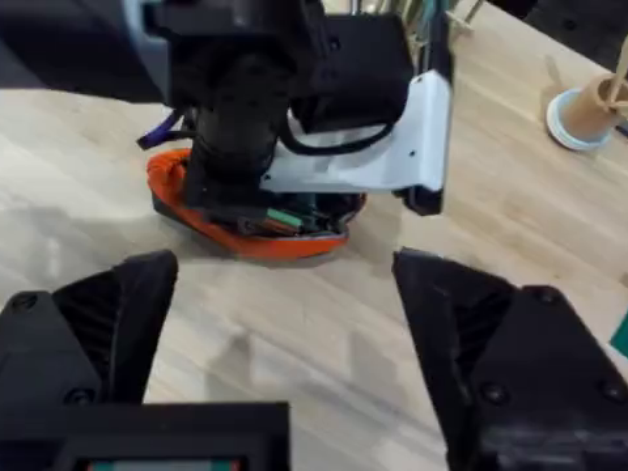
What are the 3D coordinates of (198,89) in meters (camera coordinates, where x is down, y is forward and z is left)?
(-0.071, 0.228, 0.056)

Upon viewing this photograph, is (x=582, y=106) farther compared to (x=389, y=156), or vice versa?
(x=582, y=106)

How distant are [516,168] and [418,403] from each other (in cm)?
31.2

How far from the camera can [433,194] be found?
0.32m

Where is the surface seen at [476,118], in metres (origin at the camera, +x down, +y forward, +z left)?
(-0.149, 0.620, -0.205)

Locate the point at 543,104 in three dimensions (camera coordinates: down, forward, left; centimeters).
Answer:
(-17.2, 64.3, -29.8)

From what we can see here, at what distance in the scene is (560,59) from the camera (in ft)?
2.18

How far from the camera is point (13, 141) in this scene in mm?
511

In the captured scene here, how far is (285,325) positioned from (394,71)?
0.32 m

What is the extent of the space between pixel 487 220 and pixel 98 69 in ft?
1.61

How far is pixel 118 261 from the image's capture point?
502mm

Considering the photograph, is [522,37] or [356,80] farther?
[522,37]

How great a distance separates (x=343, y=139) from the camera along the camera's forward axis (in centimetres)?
33.7

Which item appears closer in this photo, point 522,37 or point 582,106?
point 582,106

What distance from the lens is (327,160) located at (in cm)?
33.6

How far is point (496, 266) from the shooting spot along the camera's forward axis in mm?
578

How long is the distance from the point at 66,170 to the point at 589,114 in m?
0.60

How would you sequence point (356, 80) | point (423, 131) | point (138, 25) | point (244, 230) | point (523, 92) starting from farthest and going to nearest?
point (523, 92) > point (244, 230) > point (423, 131) > point (356, 80) > point (138, 25)

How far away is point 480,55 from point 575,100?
0.13 m

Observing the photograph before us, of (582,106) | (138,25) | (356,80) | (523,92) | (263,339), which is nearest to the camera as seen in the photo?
(138,25)

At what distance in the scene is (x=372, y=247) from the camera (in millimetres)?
556

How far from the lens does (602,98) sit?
0.58 metres

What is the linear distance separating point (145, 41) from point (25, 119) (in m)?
0.41
